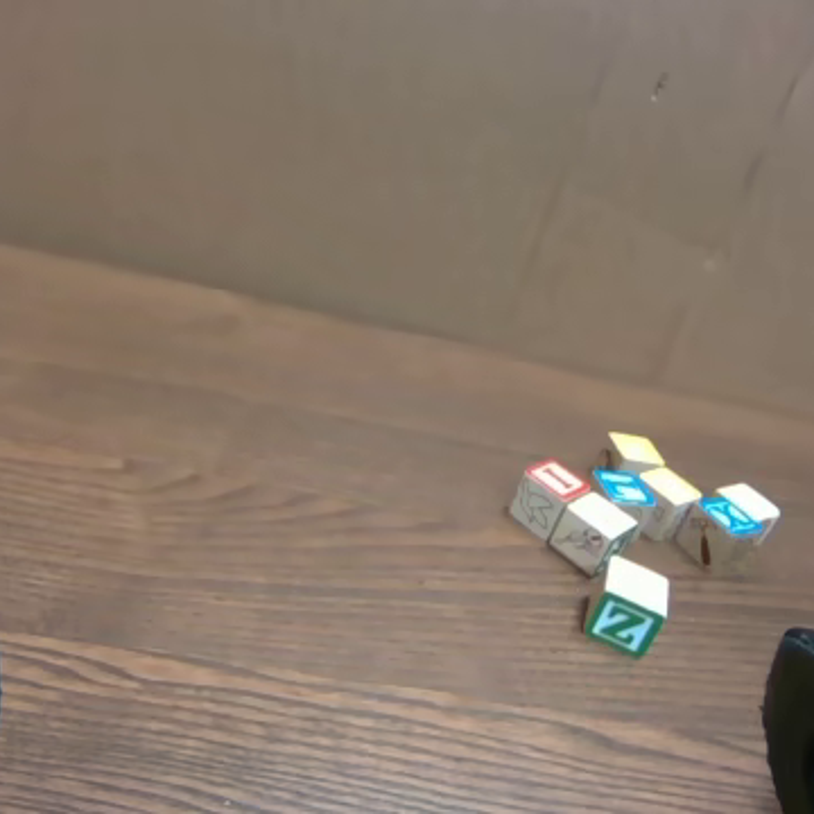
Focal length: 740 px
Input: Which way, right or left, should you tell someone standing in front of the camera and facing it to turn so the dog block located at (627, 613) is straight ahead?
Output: Left.
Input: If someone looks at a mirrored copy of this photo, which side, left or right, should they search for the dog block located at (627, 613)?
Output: Left.
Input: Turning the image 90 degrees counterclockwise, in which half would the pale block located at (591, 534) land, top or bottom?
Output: Top.
